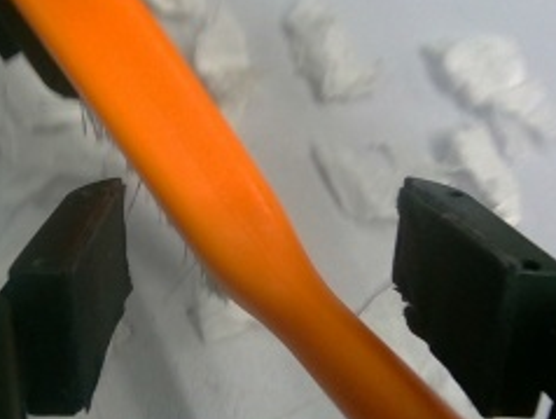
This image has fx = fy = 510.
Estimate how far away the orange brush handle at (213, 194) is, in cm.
8.3
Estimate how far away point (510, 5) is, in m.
0.282
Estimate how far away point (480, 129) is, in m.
0.245
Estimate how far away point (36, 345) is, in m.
0.070
